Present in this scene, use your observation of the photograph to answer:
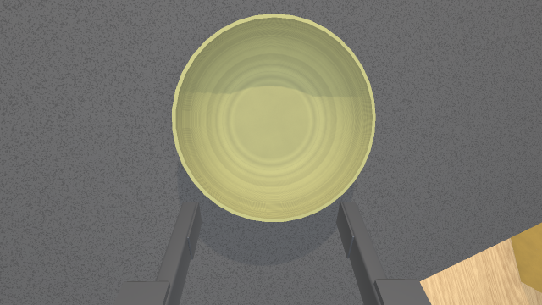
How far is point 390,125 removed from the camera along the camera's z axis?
31.5 centimetres

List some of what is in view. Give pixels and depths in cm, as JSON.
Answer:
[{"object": "bowl", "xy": [273, 118], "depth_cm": 28.9}]

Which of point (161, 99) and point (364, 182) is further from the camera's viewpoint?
point (364, 182)

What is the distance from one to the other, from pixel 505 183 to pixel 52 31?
510 mm

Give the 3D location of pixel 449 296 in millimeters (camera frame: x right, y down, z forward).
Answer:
(732, 590, 1172)

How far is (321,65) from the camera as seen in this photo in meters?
0.276

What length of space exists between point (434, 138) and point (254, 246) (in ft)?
0.777

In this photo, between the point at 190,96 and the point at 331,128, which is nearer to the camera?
the point at 190,96

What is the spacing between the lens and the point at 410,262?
340mm

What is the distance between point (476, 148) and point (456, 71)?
9.4cm

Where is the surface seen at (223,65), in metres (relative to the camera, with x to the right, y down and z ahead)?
(-0.044, -0.080, 0.262)

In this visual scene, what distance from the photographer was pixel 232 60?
0.264 m

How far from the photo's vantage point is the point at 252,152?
0.951 feet

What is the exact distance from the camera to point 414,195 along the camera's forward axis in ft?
1.084

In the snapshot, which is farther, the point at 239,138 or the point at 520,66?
the point at 520,66

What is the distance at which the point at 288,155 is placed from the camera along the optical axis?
29.6 centimetres

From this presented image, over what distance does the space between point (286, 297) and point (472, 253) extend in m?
0.238

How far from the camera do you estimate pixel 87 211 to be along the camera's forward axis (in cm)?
27.5
